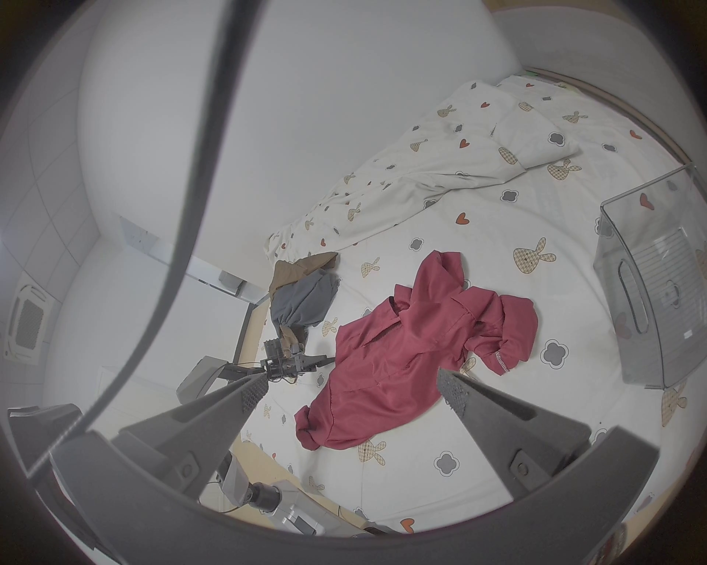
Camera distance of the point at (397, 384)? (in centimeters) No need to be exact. 32 cm
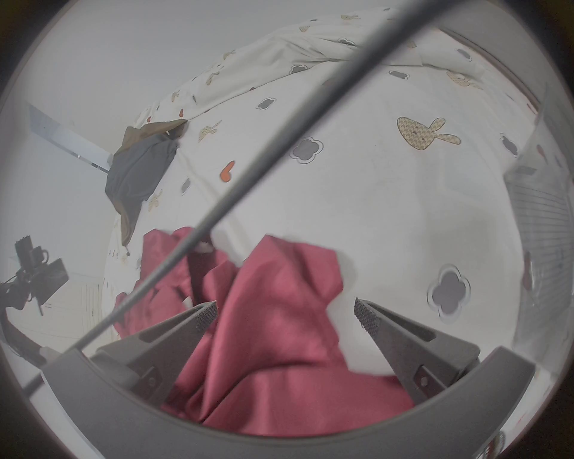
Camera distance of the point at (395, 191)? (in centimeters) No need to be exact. 14 cm
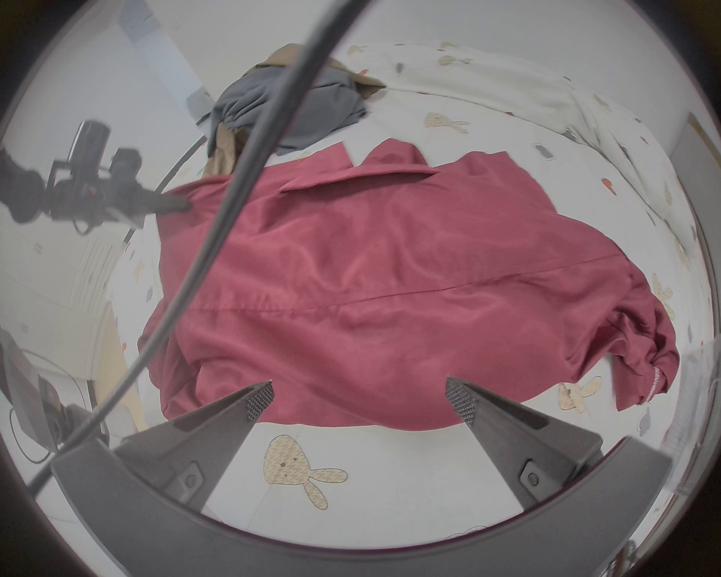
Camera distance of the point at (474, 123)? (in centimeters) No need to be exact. 25 cm
